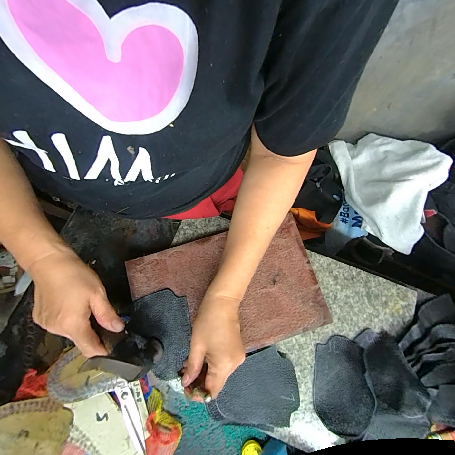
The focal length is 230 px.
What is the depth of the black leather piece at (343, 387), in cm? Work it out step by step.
Edge pixels: (344, 336), (343, 437)
Actual span ≈ 14.4 cm
Span in pixels = sqrt((344 - 343)^2 + (437 - 336)^2) = 101 px
Distance = focal length * actual span / span in pixels = 230 * 14.4 / 101 = 32.8 cm
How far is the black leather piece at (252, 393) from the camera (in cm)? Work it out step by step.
Edge pixels: (206, 404), (299, 404)
Actual span ≈ 13.2 cm
Span in pixels = 299 - 206 = 93 px
Distance = focal length * actual span / span in pixels = 230 * 13.2 / 93 = 32.6 cm
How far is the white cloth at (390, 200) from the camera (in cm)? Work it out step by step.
Edge pixels: (334, 161), (452, 161)
Actual span ≈ 30.6 cm
Span in pixels = 452 - 334 = 118 px
Distance = focal length * actual span / span in pixels = 230 * 30.6 / 118 = 59.6 cm
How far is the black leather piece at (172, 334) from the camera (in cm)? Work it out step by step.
Edge pixels: (163, 289), (163, 380)
Actual span ≈ 13.1 cm
Span in pixels = 380 - 289 = 91 px
Distance = focal length * actual span / span in pixels = 230 * 13.1 / 91 = 33.1 cm
